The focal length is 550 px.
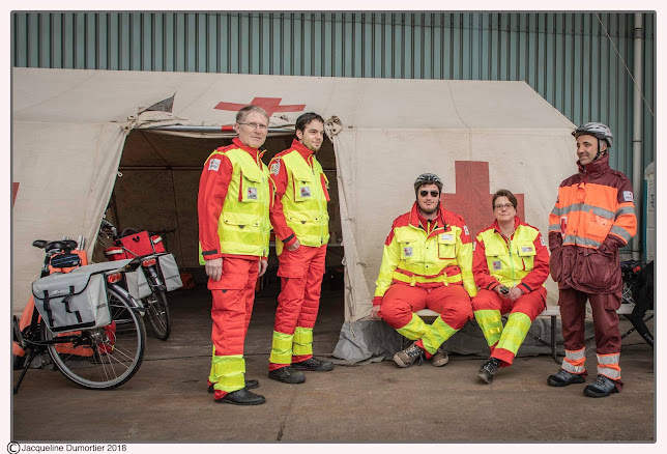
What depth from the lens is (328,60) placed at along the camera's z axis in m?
6.12

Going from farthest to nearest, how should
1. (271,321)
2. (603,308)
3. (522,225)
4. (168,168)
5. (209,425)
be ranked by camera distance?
(168,168) > (271,321) > (522,225) > (603,308) > (209,425)

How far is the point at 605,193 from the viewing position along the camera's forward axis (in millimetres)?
3047

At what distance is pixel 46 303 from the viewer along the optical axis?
2.92 metres

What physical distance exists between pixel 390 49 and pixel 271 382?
13.8ft

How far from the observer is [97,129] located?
4.21m

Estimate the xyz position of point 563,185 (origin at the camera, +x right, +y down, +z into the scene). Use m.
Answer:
(1.36, -0.25, 3.27)

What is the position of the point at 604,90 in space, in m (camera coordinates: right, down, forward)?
(3.17, -1.60, 6.46)

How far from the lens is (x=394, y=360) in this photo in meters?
3.69

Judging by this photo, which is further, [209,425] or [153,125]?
[153,125]

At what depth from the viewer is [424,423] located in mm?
2570

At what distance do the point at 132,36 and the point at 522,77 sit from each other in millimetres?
4407

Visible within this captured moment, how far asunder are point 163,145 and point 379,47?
291 cm

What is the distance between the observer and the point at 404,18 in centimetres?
611

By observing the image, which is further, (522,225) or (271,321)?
(271,321)

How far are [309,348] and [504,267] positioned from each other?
141 centimetres

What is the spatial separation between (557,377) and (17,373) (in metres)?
3.20

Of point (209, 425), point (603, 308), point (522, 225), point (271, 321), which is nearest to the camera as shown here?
point (209, 425)

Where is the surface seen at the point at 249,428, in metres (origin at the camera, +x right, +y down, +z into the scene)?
(-0.38, 0.92, 2.51)

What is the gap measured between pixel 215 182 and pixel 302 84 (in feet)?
8.87

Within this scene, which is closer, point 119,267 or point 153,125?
point 119,267

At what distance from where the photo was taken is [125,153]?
707 cm

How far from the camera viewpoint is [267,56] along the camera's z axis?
6062mm
